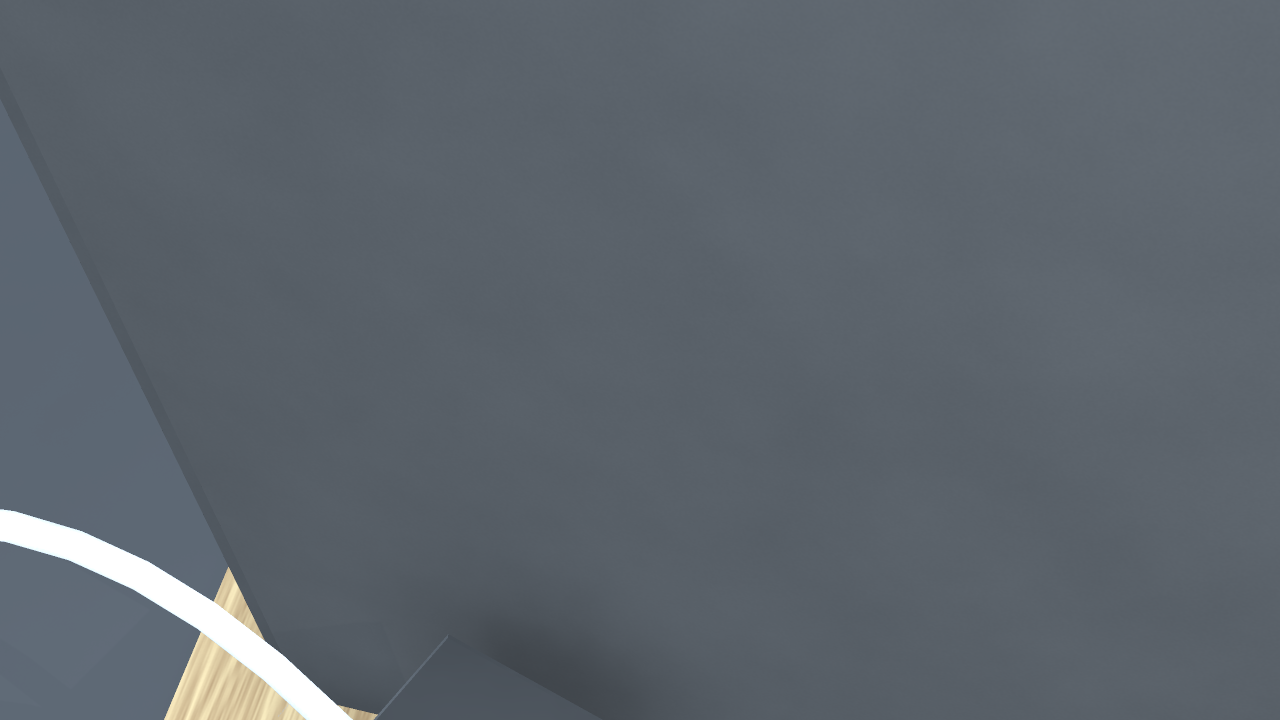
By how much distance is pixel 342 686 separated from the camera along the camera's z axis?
0.608m

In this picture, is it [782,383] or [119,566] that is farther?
[119,566]

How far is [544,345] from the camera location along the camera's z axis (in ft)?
1.438

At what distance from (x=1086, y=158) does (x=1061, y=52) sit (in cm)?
2.5

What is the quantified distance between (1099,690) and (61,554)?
27.6cm

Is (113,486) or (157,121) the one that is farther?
(113,486)

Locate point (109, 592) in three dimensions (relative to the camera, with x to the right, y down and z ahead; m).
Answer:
(-0.193, 0.085, 0.667)

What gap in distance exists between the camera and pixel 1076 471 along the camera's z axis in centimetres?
40.8

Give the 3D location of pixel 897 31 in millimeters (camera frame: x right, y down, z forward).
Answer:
(47, -60, 336)

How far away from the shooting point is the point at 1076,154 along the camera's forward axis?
1.125ft

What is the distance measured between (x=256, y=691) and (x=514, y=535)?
0.169 meters

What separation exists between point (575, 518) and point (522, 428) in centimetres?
3.6

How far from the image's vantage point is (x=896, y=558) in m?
0.454

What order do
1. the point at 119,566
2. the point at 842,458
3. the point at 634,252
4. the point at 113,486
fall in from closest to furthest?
the point at 634,252, the point at 842,458, the point at 119,566, the point at 113,486

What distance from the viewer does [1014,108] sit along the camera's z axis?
34.0cm

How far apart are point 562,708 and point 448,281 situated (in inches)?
5.67

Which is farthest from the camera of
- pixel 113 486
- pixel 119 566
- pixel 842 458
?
pixel 113 486

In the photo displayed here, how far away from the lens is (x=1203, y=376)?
374 mm

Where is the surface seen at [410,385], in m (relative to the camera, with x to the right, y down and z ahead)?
(-0.059, 0.007, 0.469)

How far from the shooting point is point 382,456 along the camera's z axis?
19.58 inches

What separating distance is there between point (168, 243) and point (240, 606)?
229mm

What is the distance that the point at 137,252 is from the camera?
0.465m

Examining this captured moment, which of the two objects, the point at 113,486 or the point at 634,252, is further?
the point at 113,486
